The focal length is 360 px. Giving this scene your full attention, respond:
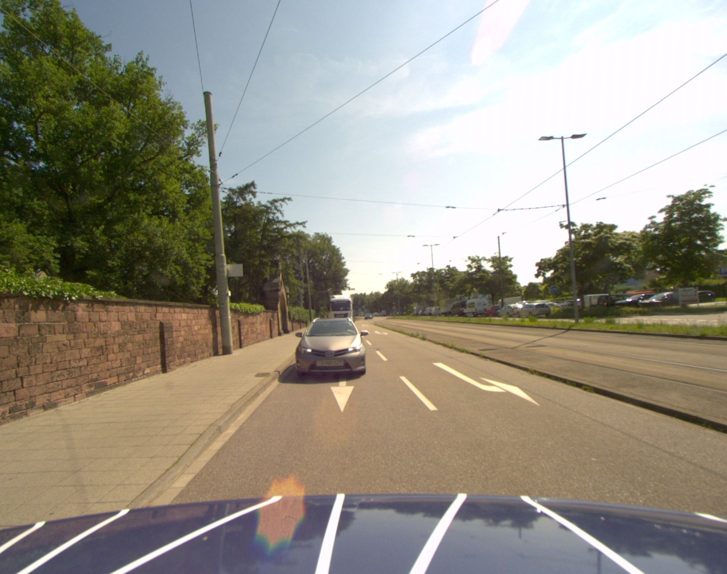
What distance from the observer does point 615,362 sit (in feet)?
31.9

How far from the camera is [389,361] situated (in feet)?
39.6

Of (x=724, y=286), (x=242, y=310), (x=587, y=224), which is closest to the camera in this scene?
(x=242, y=310)

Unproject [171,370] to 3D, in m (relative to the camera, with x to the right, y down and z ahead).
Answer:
(-5.58, 2.42, 9.89)

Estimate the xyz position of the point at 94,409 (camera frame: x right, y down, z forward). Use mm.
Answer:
(-5032, 2270, 6208)

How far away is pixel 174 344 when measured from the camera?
1024 centimetres

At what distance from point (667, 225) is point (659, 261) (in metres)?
2.96

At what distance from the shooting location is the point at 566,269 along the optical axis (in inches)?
1395

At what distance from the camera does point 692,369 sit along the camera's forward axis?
8.19 meters

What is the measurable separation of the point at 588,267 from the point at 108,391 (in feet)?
124

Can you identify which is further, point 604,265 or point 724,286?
point 724,286

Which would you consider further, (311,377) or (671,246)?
(671,246)

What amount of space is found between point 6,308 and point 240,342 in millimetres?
11863

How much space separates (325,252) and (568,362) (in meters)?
59.0

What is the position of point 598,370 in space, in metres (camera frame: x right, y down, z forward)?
(5.50, 2.01, 8.72)

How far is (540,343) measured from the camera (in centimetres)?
1484

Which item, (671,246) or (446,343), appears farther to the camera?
(671,246)

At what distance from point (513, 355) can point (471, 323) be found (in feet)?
66.7

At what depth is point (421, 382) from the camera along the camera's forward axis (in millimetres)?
8535

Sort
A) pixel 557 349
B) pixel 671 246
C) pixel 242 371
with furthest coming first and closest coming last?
pixel 671 246 → pixel 557 349 → pixel 242 371

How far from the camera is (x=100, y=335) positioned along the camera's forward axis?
7.08 metres

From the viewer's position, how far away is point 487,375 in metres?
9.20

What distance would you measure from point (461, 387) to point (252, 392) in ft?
14.7
